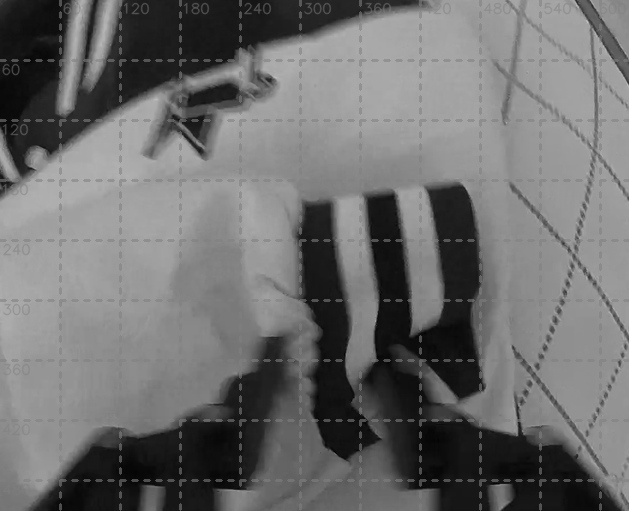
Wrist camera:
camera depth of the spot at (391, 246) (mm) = 100
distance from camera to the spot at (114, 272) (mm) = 123
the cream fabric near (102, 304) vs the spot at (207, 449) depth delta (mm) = 54
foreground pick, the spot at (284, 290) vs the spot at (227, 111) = spot at (284, 290)
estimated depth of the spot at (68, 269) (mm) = 124
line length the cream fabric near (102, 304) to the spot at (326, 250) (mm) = 95
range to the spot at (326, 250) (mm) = 107
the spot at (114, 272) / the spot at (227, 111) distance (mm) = 82
